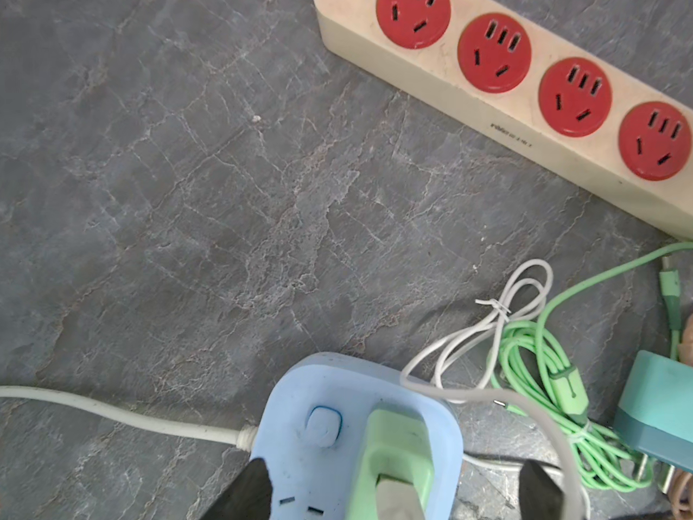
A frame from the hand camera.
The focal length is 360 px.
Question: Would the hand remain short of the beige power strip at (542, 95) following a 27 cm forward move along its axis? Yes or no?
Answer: no

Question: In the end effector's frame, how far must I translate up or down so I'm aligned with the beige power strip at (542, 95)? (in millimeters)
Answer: Move 81 mm up.

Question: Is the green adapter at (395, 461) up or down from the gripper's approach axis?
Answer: Shift down.

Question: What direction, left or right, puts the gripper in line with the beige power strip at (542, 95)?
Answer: The beige power strip at (542, 95)? right.

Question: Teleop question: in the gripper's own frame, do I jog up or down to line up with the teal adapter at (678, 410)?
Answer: Shift down.

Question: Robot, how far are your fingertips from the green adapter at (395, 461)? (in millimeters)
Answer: roughly 31 mm

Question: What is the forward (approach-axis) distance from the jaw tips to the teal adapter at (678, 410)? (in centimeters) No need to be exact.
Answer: Approximately 6 cm.

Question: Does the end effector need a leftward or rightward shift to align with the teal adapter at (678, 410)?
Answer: Right, as far as I can tell.

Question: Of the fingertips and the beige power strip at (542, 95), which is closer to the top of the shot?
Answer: The beige power strip at (542, 95) is nearer the top of the shot than the fingertips.

